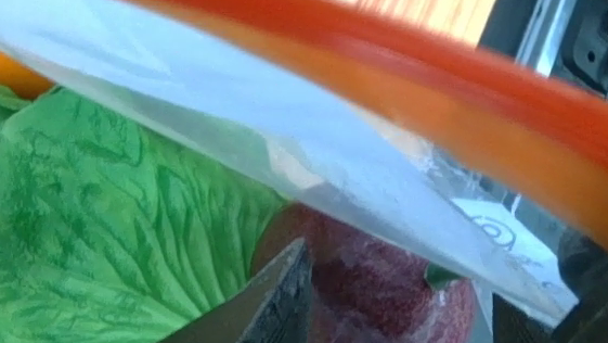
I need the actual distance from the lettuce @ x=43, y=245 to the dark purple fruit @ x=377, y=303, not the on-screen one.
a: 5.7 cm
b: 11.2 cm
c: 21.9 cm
b
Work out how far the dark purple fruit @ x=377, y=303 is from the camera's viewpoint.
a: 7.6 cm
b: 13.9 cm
b
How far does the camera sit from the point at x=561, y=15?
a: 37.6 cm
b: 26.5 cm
a
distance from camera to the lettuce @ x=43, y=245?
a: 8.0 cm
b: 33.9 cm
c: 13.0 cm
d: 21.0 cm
d
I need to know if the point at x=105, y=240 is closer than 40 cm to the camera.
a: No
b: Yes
b
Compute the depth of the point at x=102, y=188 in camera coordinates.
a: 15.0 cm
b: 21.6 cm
b
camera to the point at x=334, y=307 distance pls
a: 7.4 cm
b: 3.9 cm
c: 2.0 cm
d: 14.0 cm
d
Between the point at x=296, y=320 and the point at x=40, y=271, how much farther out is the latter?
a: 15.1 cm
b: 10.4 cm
b
